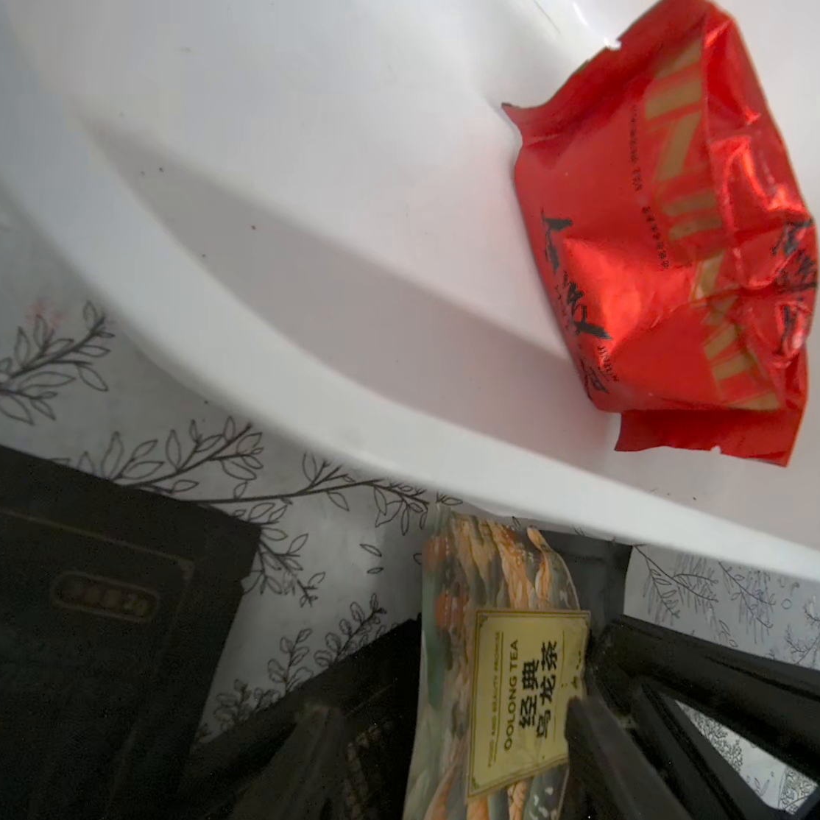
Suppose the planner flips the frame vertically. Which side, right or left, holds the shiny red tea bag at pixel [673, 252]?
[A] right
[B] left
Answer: A
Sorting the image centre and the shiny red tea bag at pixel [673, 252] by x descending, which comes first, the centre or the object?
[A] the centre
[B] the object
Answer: B
